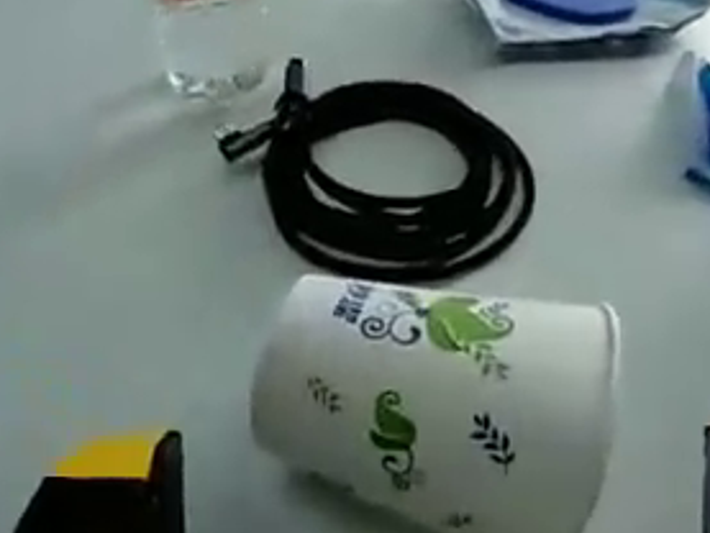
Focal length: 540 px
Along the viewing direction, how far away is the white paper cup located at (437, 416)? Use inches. Depth: 4.5 in.
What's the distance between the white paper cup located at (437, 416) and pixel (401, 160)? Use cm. Just about 14.5 cm.
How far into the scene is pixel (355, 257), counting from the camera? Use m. That's 0.203 m.
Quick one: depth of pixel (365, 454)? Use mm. Approximately 119 mm.
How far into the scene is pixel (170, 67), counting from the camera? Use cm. I'd estimate 23.7 cm.
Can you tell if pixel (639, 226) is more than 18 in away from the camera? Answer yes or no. No
